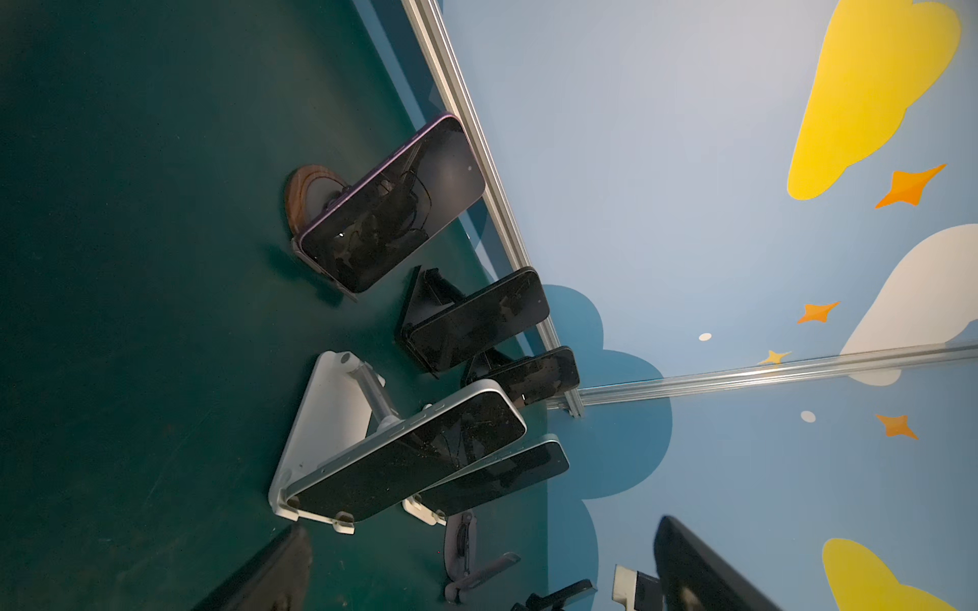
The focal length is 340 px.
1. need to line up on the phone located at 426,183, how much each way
Left 0.042 meters, up 0.062 meters.
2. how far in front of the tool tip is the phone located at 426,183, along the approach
0.204 meters.
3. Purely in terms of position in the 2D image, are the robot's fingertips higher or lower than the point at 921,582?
Higher.
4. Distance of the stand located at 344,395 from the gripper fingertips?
0.203 meters.
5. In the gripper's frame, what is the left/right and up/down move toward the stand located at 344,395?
Left 0.108 meters, down 0.079 meters.
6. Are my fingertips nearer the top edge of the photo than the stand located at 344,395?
No.
